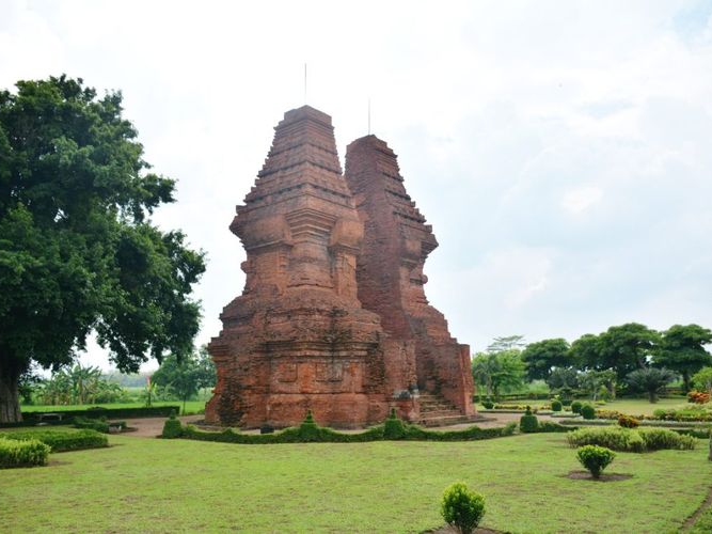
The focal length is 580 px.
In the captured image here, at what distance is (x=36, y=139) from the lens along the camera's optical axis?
19.2m

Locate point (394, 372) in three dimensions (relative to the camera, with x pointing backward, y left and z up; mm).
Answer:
(-16452, -1088, -2986)

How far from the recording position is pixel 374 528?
19.4 ft

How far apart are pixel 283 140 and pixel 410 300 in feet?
22.8

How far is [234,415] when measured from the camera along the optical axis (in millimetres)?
15890

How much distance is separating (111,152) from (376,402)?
11457 millimetres

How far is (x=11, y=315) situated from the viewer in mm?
16661

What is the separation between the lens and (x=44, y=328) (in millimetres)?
17309

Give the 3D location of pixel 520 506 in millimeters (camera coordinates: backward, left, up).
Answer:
(-6848, -1937, -2825)

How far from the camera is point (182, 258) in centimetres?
2594

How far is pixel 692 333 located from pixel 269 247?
38.9 meters

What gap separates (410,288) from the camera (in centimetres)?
2048

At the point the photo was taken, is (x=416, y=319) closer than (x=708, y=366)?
Yes

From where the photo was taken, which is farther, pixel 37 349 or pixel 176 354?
pixel 176 354

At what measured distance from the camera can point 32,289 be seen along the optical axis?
16.0 m

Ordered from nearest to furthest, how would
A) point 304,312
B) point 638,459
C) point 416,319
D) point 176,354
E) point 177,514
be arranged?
point 177,514 < point 638,459 < point 304,312 < point 416,319 < point 176,354

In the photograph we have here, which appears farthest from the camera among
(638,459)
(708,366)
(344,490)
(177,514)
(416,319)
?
(708,366)

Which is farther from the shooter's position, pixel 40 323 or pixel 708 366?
pixel 708 366

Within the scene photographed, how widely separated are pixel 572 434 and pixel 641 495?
5.28 meters

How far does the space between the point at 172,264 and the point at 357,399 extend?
44.2 feet

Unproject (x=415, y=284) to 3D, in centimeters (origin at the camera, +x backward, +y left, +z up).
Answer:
(-2098, -216, -64)

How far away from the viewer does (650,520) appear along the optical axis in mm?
6152

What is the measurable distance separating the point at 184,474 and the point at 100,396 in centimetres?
5236
